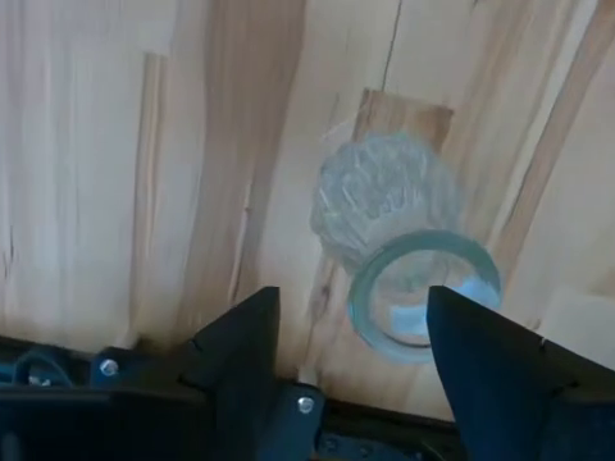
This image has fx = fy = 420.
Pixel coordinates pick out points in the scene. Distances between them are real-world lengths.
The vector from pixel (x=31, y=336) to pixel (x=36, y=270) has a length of 4.4 centimetres.
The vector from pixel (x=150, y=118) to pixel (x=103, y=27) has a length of 4.2 centimetres.
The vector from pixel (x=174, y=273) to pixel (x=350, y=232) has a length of 9.8 centimetres.
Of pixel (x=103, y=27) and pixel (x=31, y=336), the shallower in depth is pixel (x=103, y=27).
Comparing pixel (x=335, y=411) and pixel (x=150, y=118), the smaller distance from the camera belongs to pixel (x=150, y=118).
